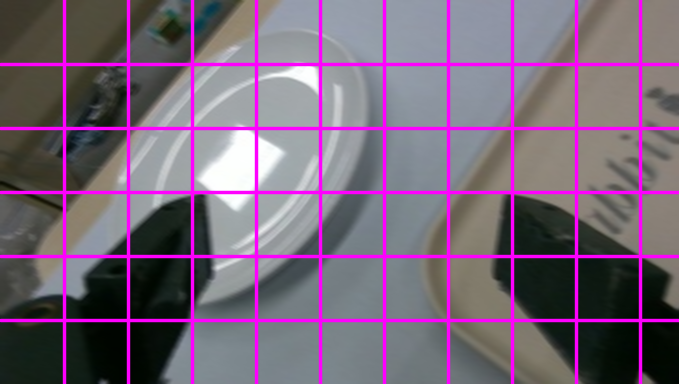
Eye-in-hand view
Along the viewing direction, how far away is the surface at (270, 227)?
22.0 cm.
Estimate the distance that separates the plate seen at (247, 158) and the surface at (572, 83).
18.4 cm.
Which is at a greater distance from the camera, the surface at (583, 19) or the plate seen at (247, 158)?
The plate seen at (247, 158).
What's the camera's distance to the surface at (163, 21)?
183.5 cm.
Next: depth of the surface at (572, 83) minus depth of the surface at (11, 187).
-102.3 cm.
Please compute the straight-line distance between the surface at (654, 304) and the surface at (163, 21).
215.1 cm.
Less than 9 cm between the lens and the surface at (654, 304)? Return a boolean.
True
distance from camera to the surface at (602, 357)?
6.5 cm.
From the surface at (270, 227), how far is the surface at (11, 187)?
141.3 cm.
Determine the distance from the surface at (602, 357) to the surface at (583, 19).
17.7 cm.
